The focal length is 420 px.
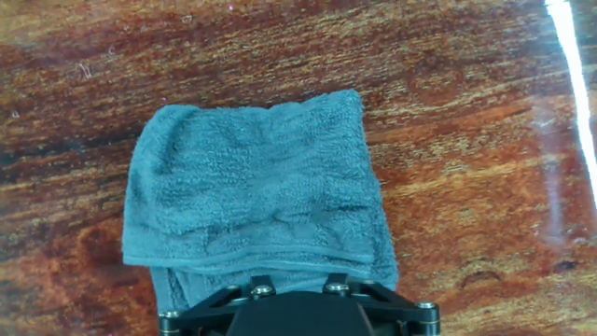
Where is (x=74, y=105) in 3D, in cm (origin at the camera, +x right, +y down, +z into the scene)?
(-17.9, -5.4, 33.2)

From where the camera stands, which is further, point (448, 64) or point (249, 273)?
point (448, 64)

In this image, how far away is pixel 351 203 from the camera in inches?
12.29

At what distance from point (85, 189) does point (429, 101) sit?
285mm

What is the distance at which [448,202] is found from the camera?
34.7cm

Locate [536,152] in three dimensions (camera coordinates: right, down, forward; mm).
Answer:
(195, -18, 351)

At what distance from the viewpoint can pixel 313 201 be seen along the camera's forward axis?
31.0 cm

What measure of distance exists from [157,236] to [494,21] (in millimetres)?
321

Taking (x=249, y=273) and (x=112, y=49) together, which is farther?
(x=112, y=49)

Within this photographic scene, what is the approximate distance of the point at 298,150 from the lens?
0.319 meters

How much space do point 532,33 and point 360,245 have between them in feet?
0.757

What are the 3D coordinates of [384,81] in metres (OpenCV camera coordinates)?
(0.068, -0.076, 0.346)

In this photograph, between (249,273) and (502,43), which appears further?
(502,43)

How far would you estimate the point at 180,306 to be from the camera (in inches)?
12.48

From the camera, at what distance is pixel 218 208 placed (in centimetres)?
29.5

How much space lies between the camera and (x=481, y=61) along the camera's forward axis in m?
0.350

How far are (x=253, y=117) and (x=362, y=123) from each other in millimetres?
83

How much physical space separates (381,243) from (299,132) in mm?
107

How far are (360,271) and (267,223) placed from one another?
3.04 inches

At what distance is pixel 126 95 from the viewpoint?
334 millimetres

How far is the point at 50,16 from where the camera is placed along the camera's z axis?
332 mm
